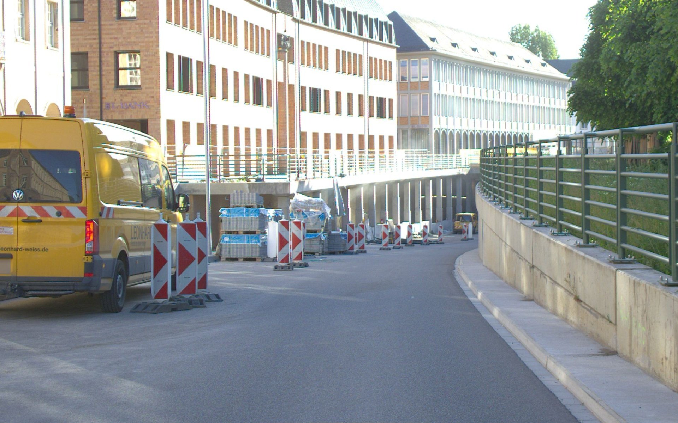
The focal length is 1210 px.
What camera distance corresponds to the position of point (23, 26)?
4837 cm

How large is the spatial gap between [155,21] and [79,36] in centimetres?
1198

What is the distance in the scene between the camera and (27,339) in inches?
498

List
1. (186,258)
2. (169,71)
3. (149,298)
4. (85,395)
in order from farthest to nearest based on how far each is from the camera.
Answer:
(169,71), (149,298), (186,258), (85,395)

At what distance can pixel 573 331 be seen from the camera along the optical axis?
1253cm

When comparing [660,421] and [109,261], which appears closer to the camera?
[660,421]

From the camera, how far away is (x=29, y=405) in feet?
28.4

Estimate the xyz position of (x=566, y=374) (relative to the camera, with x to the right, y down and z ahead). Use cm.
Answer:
(190, 138, 1002)

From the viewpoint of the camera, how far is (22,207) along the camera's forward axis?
14803 mm

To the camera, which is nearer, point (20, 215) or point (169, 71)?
point (20, 215)

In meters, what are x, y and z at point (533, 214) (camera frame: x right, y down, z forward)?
(3.39, 0.12, 20.86)

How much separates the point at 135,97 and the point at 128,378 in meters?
58.1

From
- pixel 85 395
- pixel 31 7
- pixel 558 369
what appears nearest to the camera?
pixel 85 395

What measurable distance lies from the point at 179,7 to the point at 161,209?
2071 inches

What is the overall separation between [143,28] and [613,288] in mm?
57956

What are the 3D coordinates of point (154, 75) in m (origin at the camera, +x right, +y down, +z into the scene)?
(-10.03, -7.23, 66.57)

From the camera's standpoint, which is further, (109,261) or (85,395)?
(109,261)

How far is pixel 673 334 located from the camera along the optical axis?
28.9 ft

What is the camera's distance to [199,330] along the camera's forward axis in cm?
1372

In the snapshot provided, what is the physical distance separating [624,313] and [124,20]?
59.0 metres

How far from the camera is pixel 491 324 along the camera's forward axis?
14.5m

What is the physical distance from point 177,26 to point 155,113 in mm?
5125

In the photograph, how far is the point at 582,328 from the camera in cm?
1287
